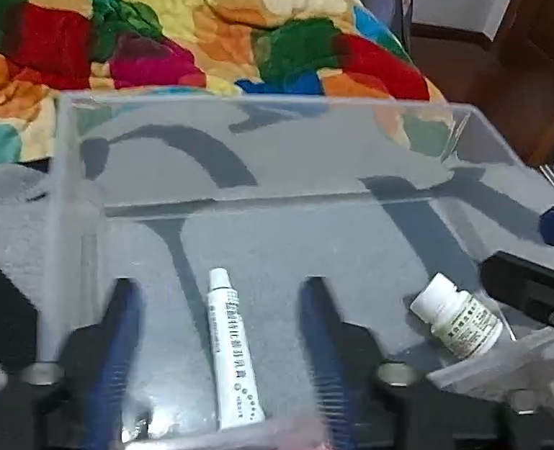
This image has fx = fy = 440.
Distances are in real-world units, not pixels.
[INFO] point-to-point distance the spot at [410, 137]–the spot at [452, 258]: 85 millimetres
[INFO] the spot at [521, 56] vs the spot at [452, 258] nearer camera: the spot at [452, 258]
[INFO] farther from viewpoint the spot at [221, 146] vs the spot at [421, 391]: the spot at [221, 146]
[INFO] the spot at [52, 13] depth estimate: 510 millimetres
